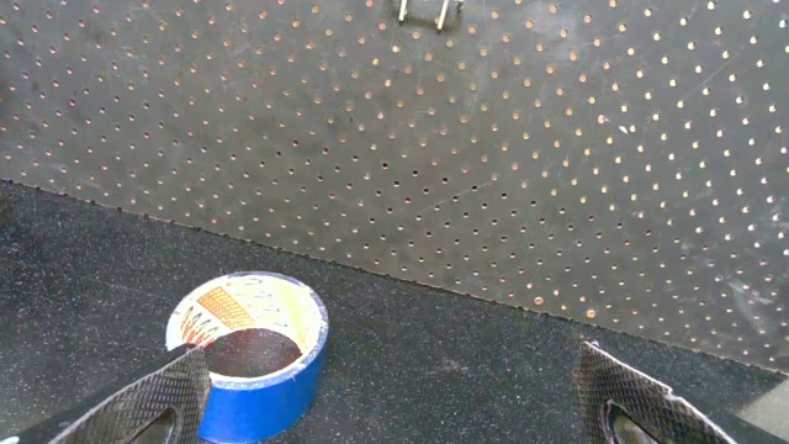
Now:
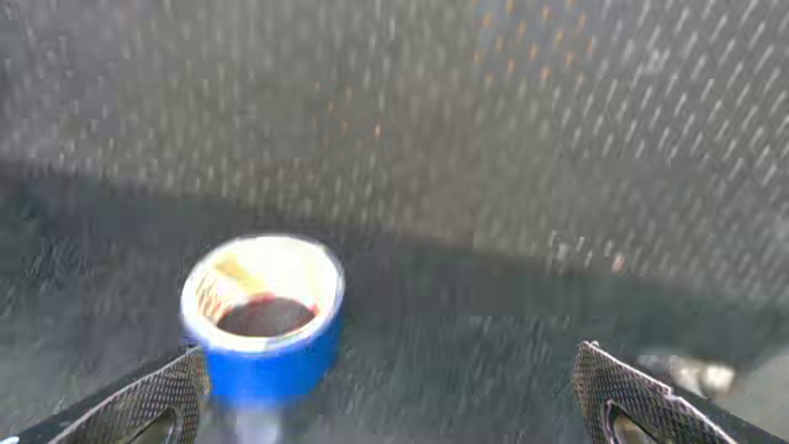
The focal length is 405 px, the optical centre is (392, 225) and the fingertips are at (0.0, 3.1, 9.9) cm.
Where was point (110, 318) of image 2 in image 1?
[89, 347]
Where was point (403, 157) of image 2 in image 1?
[389, 202]
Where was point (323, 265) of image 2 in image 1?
[309, 303]
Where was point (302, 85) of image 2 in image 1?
[299, 129]
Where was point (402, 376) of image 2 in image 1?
[379, 420]
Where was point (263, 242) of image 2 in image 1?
[249, 276]
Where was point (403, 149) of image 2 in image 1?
[390, 195]
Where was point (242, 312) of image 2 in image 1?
[224, 350]
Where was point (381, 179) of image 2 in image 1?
[366, 221]
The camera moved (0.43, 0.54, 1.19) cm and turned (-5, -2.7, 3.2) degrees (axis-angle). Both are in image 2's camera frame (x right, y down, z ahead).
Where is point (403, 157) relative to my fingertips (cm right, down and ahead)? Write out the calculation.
Match in image 1: (389, 202)
Lens distortion: small
With the camera's turn undone = (389, 202) rotated by (5, 2.7, -3.2) degrees = (406, 166)
Shift in y = 166 - 157 = 9 px, too small to triangulate
Depth ≈ 33.7 cm
Right of the camera = (x - centre x) * depth / focal length = (403 - 392) * 33.7 / 405 = 0.9 cm
Down from the camera = (y - centre y) * depth / focal length = (157 - 225) * 33.7 / 405 = -5.7 cm
Offset = (right, down, depth) - fingertips = (0.9, -5.7, 33.7) - (0.0, 3.1, 9.9) = (0.9, -8.8, 23.8) cm
Between the fingers? no
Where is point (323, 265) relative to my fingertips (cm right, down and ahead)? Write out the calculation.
Match in image 1: (309, 303)
Lens distortion: small
With the camera's turn undone = (309, 303) rotated by (5, 2.7, -3.2) degrees = (333, 270)
Shift in x = 333 - 323 = 10 px
Pixels from centre = 333 - 392 = -59 px
Depth = (focal length * move right - pixels from centre * move ahead) / shift = (405 * 0.43 - (-59) * 1.19) / 10 = (174.15 - (-70.21)) / 10 = 244.36 / 10 = 24.4 cm
Right of the camera = (x - centre x) * depth / focal length = (323 - 392) * 24.4 / 405 = -4.2 cm
Down from the camera = (y - centre y) * depth / focal length = (265 - 225) * 24.4 / 405 = 2.4 cm
Offset = (right, down, depth) - fingertips = (-4.2, 2.4, 24.4) - (0.0, 3.1, 9.9) = (-4.2, -0.7, 14.5) cm
Between the fingers? no
